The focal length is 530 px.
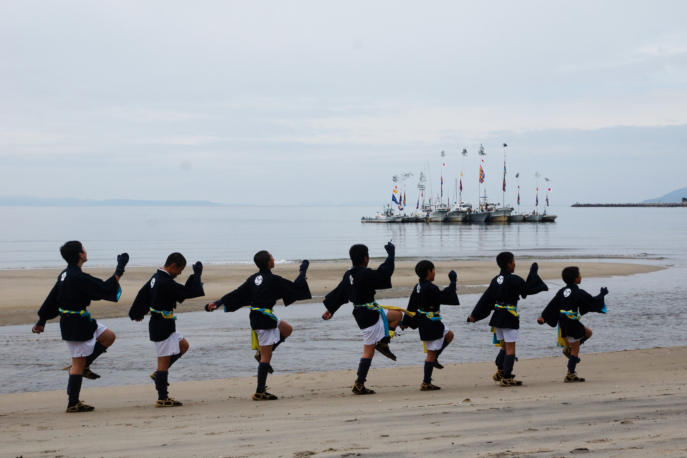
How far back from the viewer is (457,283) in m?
21.0

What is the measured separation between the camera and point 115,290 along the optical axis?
234 inches

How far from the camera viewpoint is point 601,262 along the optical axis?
28.3 meters

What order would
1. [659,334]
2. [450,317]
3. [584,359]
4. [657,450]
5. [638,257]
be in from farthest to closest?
[638,257] > [450,317] > [659,334] > [584,359] > [657,450]

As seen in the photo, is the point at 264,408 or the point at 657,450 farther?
the point at 264,408

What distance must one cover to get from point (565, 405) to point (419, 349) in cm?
466

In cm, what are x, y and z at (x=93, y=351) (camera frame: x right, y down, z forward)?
(-286, 141, 610)

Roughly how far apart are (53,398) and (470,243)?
1688 inches

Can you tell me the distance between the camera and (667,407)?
203 inches

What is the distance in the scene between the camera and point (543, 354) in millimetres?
9633

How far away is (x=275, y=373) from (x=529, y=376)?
3.80 meters

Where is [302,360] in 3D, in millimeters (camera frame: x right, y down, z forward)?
(-703, 2270, 9219)

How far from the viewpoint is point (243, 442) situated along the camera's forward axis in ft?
14.5

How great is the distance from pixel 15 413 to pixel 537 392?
599 cm

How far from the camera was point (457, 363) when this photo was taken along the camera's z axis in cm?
893

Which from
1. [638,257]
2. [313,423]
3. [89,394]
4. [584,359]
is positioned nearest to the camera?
[313,423]

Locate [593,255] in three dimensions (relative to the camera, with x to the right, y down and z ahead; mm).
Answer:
(15964, 1670, 34000)

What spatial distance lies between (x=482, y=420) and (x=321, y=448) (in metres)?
1.62

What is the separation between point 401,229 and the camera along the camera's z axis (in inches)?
3108

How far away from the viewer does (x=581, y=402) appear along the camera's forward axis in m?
5.56

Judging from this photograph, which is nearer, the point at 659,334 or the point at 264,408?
the point at 264,408

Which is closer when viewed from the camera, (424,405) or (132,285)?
(424,405)

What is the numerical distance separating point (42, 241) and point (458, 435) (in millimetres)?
53620
